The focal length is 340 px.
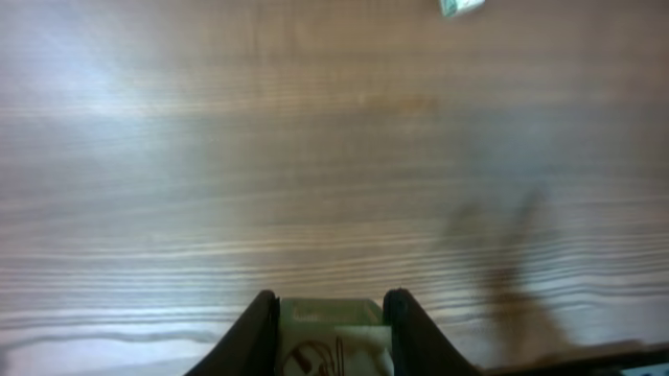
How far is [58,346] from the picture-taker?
35.2 centimetres

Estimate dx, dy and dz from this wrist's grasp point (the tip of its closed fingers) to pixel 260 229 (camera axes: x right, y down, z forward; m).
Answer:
(-0.078, 0.008, 0.260)

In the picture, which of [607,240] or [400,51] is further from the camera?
[607,240]

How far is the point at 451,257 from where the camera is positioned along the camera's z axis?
0.390 metres

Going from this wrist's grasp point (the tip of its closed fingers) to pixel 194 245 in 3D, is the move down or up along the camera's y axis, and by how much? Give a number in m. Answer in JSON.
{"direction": "down", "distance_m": 0.025}

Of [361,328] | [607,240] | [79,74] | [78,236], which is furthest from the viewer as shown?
[607,240]

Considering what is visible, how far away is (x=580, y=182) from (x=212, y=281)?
1.416 feet

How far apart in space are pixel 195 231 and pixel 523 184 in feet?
1.187

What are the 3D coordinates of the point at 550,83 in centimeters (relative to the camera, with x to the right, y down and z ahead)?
(23.3, -11.6, 36.6)

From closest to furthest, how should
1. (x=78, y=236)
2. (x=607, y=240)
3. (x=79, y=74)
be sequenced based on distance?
(x=79, y=74), (x=78, y=236), (x=607, y=240)

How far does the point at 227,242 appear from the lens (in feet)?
1.161

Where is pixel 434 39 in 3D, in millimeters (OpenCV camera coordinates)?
(99, -152, 342)

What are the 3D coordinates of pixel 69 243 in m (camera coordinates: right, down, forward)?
(-0.265, 0.055, 0.334)

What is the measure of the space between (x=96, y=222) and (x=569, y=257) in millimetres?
531

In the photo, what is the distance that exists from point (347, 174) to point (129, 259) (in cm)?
24.0

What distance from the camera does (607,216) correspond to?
0.407m

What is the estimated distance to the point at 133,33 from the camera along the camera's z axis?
30.7cm

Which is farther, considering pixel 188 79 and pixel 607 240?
pixel 607 240

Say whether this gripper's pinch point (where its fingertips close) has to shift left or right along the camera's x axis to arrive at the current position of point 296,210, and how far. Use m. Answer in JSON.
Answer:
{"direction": "left", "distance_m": 0.041}

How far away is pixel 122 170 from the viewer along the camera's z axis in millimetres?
327

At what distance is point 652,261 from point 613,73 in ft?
0.809

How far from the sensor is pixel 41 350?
1.149 feet

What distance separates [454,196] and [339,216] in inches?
5.11

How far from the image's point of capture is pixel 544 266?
40.9 cm

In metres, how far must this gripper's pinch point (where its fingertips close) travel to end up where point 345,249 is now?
0.279

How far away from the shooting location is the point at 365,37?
0.333 metres

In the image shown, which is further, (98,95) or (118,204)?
(118,204)
